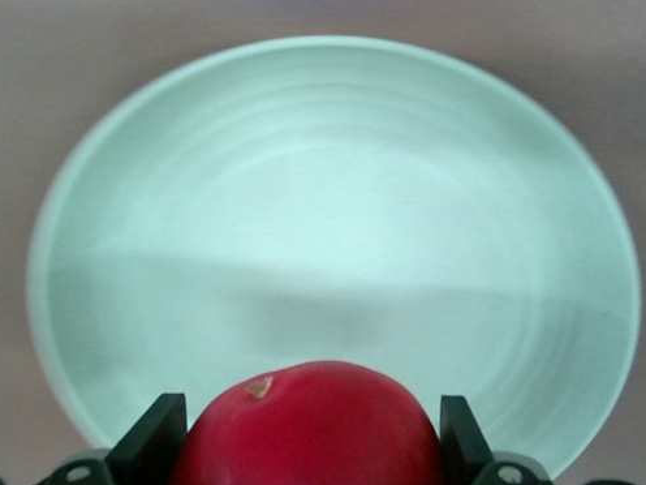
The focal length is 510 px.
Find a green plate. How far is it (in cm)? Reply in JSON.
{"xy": [315, 197], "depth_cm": 19.7}
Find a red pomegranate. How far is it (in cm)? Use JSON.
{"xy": [315, 449], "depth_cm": 11.5}
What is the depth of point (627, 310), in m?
0.20
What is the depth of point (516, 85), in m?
0.18
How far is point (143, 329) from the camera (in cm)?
21.8
